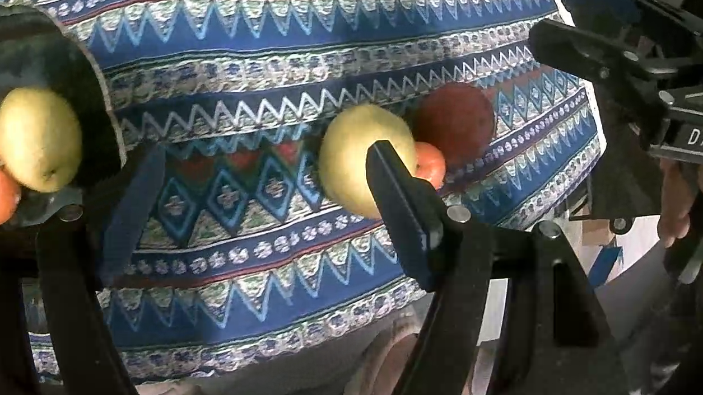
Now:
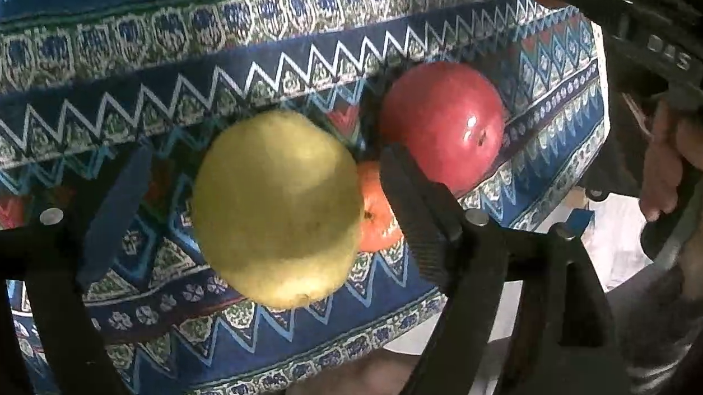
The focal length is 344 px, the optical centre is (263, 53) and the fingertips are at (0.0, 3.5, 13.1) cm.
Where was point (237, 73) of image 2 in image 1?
[335, 93]
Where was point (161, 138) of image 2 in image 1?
[294, 127]
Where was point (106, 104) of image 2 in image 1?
[264, 106]
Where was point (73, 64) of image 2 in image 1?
[245, 80]
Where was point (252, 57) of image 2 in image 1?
[342, 85]
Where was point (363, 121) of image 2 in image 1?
[408, 124]
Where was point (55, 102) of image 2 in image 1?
[235, 101]
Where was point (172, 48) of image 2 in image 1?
[299, 76]
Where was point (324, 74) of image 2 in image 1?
[382, 96]
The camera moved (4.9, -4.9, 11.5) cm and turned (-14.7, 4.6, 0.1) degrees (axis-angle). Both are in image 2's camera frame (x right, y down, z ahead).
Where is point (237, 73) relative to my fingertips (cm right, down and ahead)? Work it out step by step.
Same point in image 1: (335, 93)
Lens distortion: small
Corrected for the turn = (335, 93) rotated by (14.7, -4.6, -0.1) degrees = (307, 4)
Disparity in x = 307 − 237 = 70 px
Pixels from centre = 307 − 263 = 44 px
Depth = (focal length × move right − pixels from centre × move ahead) / disparity = (344 × 4.9 − 44 × 11.5) / 70 = (1685.6 − 506) / 70 = 1179.6 / 70 = 16.9 cm
Right of the camera = (x − centre x) × depth / focal length = (237 − 263) × 16.9 / 344 = -1.3 cm
Down from the camera = (y − centre y) × depth / focal length = (73 − 53) × 16.9 / 344 = 1.0 cm
From the fingertips = (right, down, depth) − fingertips = (-1.3, 1.0, 16.9) − (0.0, 3.5, 13.1) = (-1.3, -2.5, 3.8) cm
Would the fingertips close on that exact spot? no
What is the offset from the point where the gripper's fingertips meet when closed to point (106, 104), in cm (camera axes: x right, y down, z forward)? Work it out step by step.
Same point in image 1: (264, 106)
Lens distortion: too large to triangulate
Depth ≈ 13.9 cm
Right of the camera ≈ -6.9 cm
Down from the camera ≈ 2.3 cm
From the fingertips = (right, down, depth) − fingertips = (-6.9, 2.3, 13.9) − (0.0, 3.5, 13.1) = (-6.9, -1.2, 0.8) cm
Would the fingertips close on that exact spot? no
